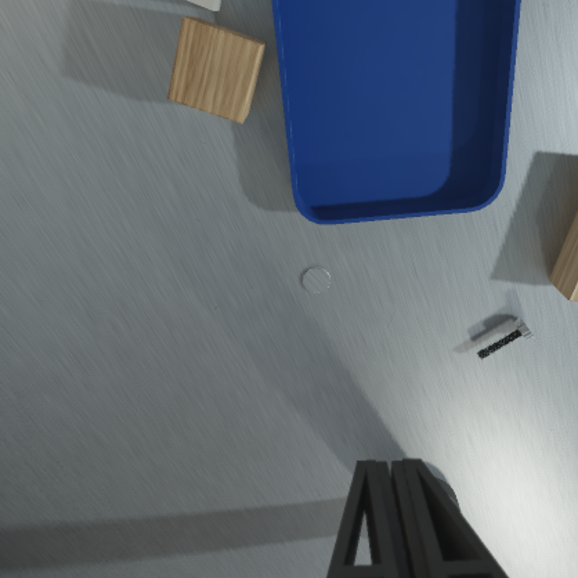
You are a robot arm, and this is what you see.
To grasp the block located at (215, 69), the jaws have to slide left.
The lateral shift required before the jaws line up with the coin is 5 millimeters to the left.
Along where the gripper points, the separation between its tips and the tray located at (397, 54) is 273 millimeters.
The distance separating the spot at (423, 404) from the fingertips is 362 millimeters.
Centering the claw on the tray means moving it 44 millimeters to the right and 61 millimeters up.
Seen from the wrist camera, the bolt is offset from the fingertips by 145 millimeters to the right.
The spot at (499, 289) sits 325 millimeters from the gripper's fingertips.
